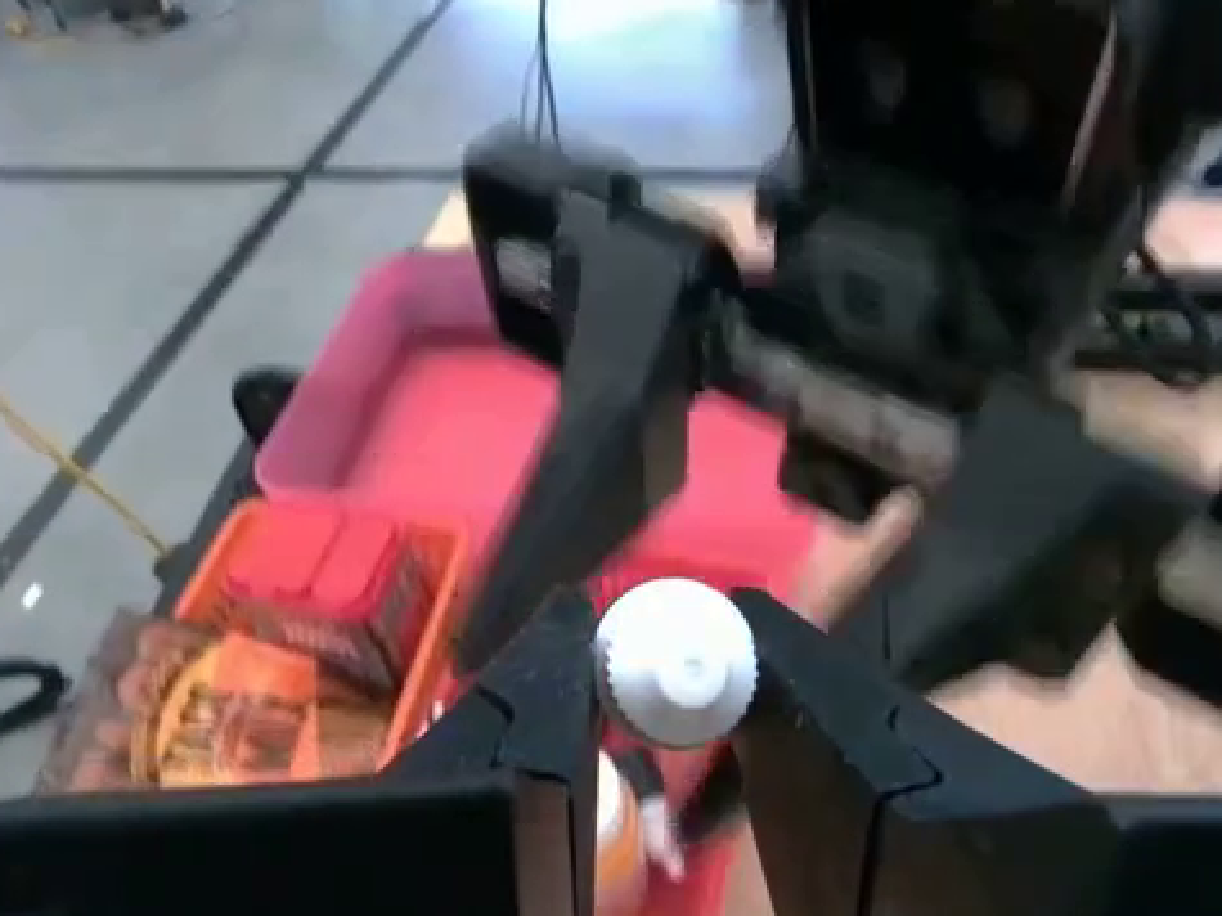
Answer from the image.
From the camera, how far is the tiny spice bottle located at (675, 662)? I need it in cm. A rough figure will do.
approx. 8 cm
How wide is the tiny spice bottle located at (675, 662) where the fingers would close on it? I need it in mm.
approx. 17 mm
